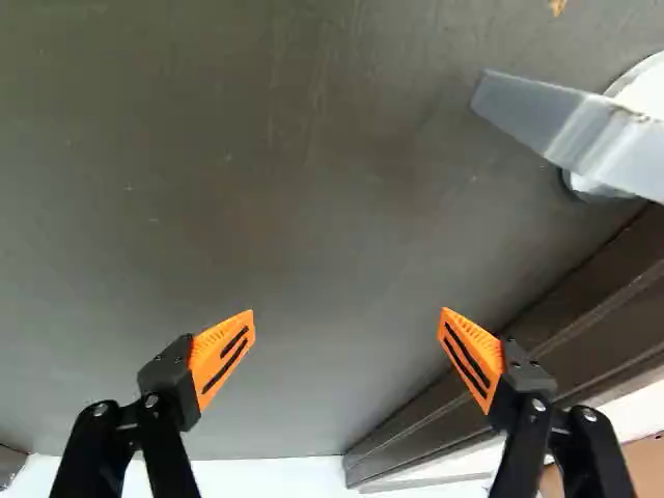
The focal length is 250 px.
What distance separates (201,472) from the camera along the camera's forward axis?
25.44 inches

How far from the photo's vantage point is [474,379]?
0.441 ft

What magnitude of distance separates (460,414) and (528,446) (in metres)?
0.301

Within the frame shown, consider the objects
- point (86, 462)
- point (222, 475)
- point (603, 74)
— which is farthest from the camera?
point (222, 475)

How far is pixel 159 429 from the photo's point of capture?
92 mm

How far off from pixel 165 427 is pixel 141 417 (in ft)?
0.044

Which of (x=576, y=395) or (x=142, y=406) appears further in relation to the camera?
(x=576, y=395)

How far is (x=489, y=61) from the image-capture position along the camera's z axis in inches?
4.50

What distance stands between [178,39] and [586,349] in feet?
1.117

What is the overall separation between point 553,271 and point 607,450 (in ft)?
0.595

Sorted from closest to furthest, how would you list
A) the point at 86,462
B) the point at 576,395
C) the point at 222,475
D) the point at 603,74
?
the point at 86,462
the point at 603,74
the point at 576,395
the point at 222,475

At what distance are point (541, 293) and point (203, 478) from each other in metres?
0.880

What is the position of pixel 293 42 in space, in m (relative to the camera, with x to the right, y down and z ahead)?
(-0.020, -0.095, 0.105)

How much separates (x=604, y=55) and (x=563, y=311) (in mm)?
199

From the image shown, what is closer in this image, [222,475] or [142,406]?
[142,406]

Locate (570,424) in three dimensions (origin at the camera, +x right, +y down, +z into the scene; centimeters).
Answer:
(9.5, 6.8, 9.8)

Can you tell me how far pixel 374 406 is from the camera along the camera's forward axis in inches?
17.14

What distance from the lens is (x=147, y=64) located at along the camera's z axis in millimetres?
106

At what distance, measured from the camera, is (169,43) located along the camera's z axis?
0.102 metres

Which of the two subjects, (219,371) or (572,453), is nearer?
(572,453)

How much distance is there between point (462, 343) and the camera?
0.148 m

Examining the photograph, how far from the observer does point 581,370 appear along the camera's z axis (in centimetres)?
20.4

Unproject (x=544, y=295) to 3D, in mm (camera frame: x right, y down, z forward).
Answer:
(207, 35, 246)
